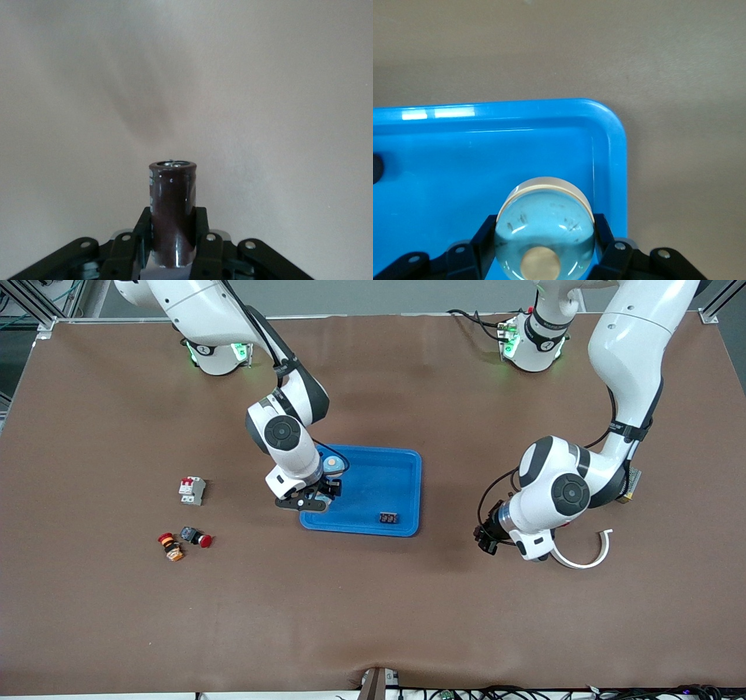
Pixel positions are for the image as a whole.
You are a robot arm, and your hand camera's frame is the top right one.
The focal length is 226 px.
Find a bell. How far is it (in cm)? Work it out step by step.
Position in the image: (545, 224)
Edges: (495, 228), (594, 228)
Size in pixels = 594 - 495 = 99 px
Actual size ≈ 5.4 cm
Distance from the camera = focal length * actual size / size in pixels = 226 * 5.4 / 99 = 12.3 cm
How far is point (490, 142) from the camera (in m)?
0.210
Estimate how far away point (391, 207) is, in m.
0.222
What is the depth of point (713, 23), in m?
0.192
